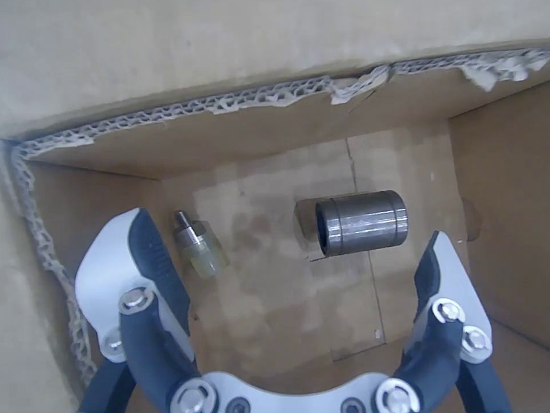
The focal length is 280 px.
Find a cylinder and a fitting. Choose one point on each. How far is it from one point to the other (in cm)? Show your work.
Cylinder: at (364, 225), depth ~ 21.6 cm
Fitting: at (200, 249), depth ~ 21.3 cm
Gap in the image plane ~ 13.0 cm
Depth gap = 21.6 - 21.3 = 0.3 cm
Distance = sqrt(gap in the image plane**2 + depth gap**2) = sqrt(13.0**2 + 0.3**2) = 13.0 cm
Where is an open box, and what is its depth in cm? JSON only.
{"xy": [533, 196], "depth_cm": 21.1}
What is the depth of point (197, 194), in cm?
23.4
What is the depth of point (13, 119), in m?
0.088
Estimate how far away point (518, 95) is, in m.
0.199
